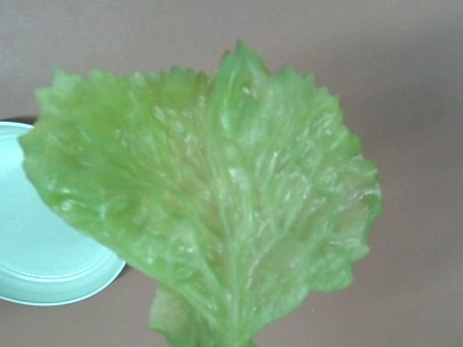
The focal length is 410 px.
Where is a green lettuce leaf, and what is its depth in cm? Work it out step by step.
Position in the image: (228, 182)
Edges: (94, 70), (327, 291)
Apparent size = √((327 − 94)² + (291 − 70)²) = 321 px
Actual size ≈ 10.0 cm
Distance = focal length × actual size ÷ apparent size = 410 × 10.0 ÷ 321 = 12.8 cm
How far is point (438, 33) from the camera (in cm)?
39.5
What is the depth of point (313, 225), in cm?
13.2
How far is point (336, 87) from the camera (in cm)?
40.6
